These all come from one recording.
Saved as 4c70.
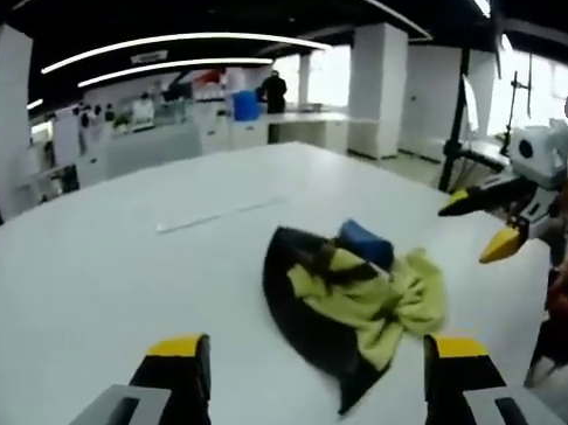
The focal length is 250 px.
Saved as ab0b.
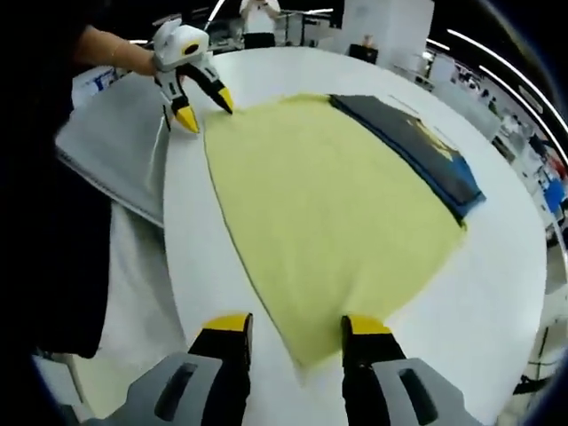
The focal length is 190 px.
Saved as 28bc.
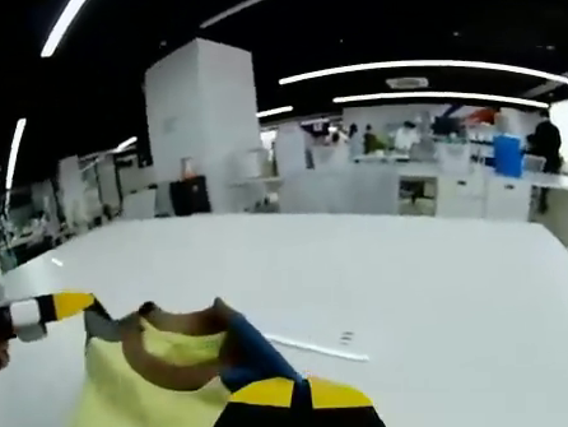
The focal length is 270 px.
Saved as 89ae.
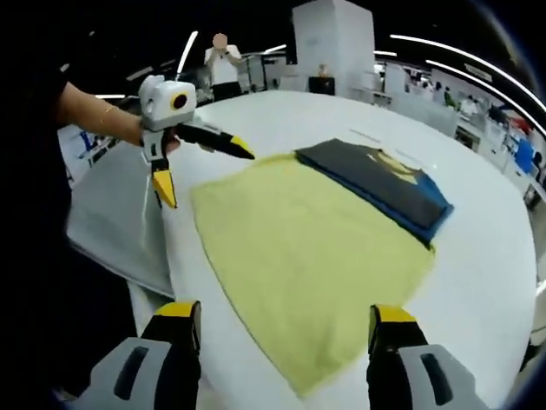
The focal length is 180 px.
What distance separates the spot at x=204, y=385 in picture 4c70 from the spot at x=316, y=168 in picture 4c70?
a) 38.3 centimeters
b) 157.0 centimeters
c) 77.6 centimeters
c) 77.6 centimeters
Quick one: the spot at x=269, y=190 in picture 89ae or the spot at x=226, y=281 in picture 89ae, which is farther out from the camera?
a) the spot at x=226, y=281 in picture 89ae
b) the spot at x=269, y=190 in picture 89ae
b) the spot at x=269, y=190 in picture 89ae
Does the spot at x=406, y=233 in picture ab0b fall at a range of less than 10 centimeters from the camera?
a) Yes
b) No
b) No
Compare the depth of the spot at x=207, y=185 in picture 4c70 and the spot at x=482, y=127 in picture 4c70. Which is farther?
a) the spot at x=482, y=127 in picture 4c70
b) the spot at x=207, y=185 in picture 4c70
a) the spot at x=482, y=127 in picture 4c70
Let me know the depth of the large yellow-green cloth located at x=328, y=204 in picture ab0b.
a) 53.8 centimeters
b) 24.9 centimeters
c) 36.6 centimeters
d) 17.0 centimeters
d) 17.0 centimeters
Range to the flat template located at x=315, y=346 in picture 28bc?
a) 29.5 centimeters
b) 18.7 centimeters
a) 29.5 centimeters
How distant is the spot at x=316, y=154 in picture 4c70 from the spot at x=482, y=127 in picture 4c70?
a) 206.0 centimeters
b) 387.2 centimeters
b) 387.2 centimeters
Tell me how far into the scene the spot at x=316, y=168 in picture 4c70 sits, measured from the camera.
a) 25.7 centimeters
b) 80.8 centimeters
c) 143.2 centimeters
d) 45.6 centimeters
b) 80.8 centimeters
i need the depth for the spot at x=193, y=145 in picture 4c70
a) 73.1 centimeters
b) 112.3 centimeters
b) 112.3 centimeters
